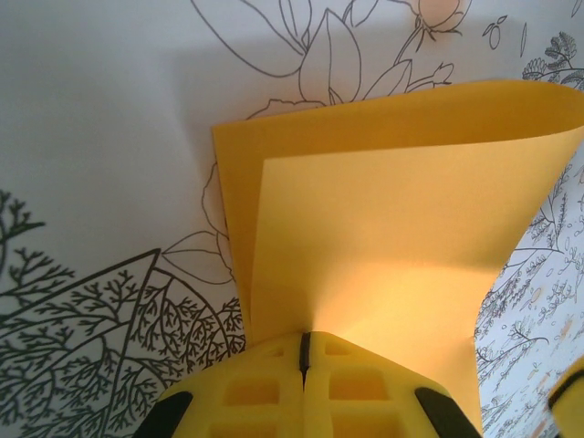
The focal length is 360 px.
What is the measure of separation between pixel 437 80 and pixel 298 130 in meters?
0.04

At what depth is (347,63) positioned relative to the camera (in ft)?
0.23

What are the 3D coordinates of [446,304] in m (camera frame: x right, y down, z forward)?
(0.051, 0.029, 0.120)

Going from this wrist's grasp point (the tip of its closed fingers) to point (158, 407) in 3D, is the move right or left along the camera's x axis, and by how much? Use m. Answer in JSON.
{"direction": "left", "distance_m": 0.025}

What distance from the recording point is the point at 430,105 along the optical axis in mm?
83

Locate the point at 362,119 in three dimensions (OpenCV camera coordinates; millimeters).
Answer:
(14, -21, 74)

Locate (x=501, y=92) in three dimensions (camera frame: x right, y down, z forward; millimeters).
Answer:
(56, -34, 95)

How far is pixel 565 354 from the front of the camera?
27.2 centimetres

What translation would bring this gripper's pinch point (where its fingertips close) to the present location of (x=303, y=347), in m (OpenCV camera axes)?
(0.000, -0.006, -0.014)

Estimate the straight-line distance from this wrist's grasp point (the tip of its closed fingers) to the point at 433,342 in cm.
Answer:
6.3

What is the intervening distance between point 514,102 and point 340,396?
3.41 inches

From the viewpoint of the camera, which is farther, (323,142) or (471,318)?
(471,318)

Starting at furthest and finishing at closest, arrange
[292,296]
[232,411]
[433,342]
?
[433,342] > [292,296] > [232,411]

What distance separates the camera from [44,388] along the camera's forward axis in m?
0.06

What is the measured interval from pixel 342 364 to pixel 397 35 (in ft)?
0.23

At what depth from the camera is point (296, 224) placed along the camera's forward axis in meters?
0.07

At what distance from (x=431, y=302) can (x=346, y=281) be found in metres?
0.04

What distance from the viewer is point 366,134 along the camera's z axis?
2.89 inches

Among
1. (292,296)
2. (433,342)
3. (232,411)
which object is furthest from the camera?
(433,342)

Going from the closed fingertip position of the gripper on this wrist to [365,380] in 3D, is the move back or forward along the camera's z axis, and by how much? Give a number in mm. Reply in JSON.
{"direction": "back", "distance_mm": 24}

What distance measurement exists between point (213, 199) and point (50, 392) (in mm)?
44

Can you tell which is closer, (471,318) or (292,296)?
(292,296)

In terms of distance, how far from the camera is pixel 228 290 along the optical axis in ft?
0.24

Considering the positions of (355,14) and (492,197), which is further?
(492,197)

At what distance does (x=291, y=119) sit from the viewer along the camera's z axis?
0.07 metres

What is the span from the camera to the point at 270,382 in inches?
2.70

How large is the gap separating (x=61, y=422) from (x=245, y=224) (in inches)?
1.93
